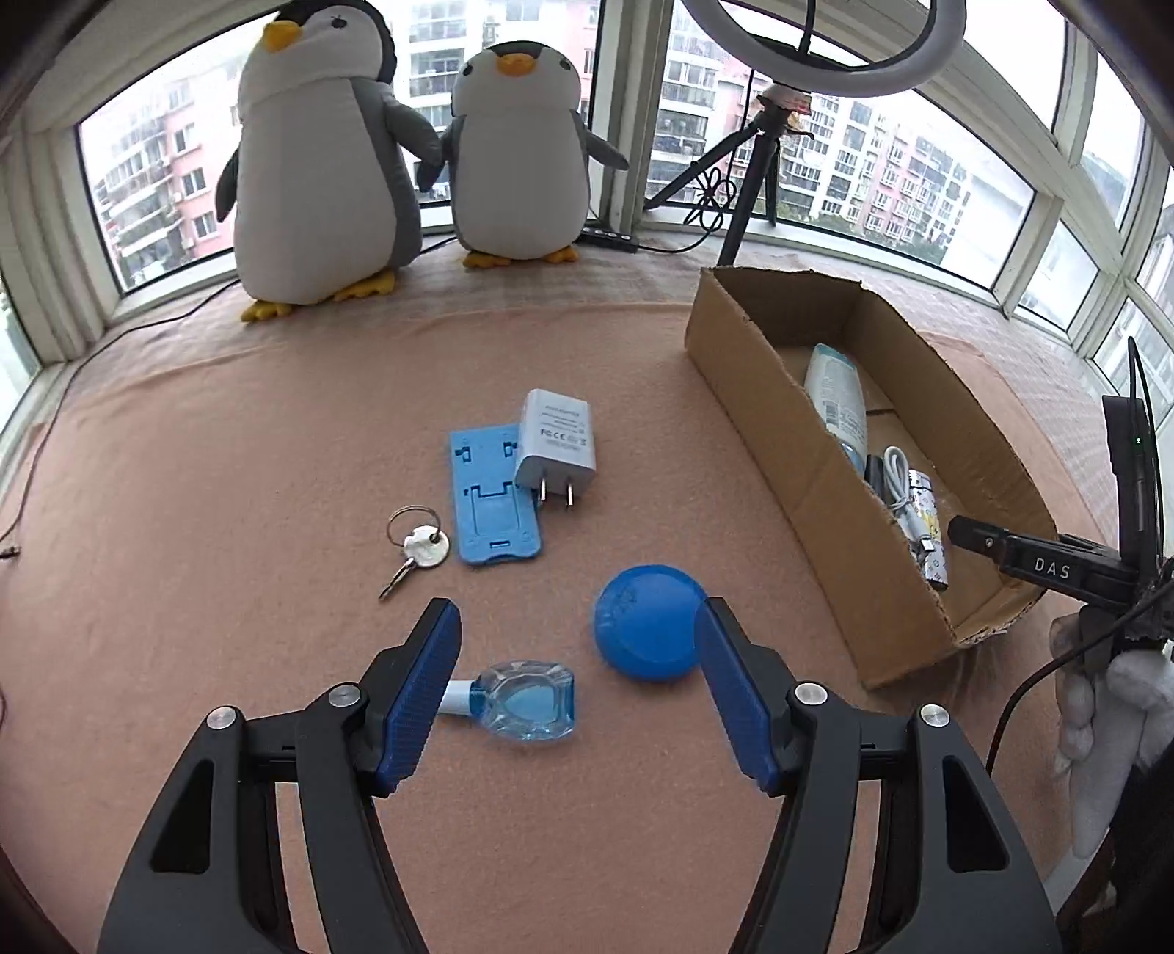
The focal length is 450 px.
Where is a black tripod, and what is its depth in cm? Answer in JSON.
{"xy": [768, 127], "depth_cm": 30.2}
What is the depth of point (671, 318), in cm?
32.1
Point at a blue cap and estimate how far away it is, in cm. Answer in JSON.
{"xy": [646, 610], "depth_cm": 17.0}
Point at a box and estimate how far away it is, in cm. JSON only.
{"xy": [870, 601], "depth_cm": 15.7}
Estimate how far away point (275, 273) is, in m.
0.28
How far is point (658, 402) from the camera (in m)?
0.26
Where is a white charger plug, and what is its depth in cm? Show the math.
Position in the image: (556, 442)
Edge pixels: (518, 445), (594, 451)
Apparent size = sqrt((594 - 518)^2 + (451 - 445)^2) = 76 px
True size: about 3.5 cm
Depth = focal length * true size / apparent size = 450 * 3.5 / 76 = 20.7 cm
